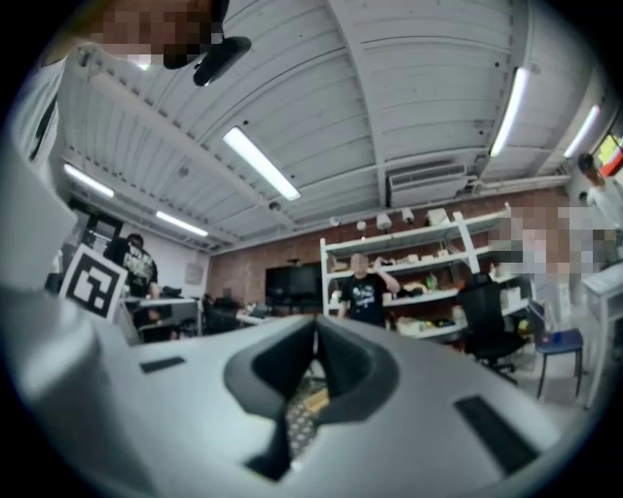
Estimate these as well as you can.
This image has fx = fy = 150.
The distance between the lens and the spot at pixel (370, 239) is 6.2 feet.
In camera coordinates, the spot at pixel (215, 279) has a depth of 13.5 feet.
From the viewpoint of this photo, the spot at pixel (377, 151) is 4.9 feet away.
The spot at pixel (311, 215) sits 10.3 feet from the camera.
Going straight from the spot at pixel (311, 215) to the spot at pixel (431, 261) covers 7.8 feet.
The camera is separated from the spot at pixel (418, 128) by 4.2 feet.
The distance from the camera to the spot at pixel (219, 171) is 5.5 feet.
In this image, the depth of the spot at pixel (431, 261) is roughly 4.8 feet.
